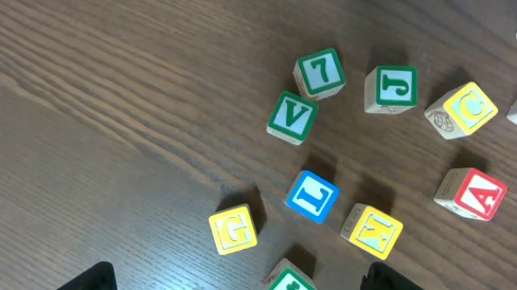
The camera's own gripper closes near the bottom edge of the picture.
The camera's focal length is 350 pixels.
Let me know if the cube at column 463, row 109 or the yellow block at column 232, row 229 is nearer to the fingertips. Answer in JSON.
Answer: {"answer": "yellow block"}
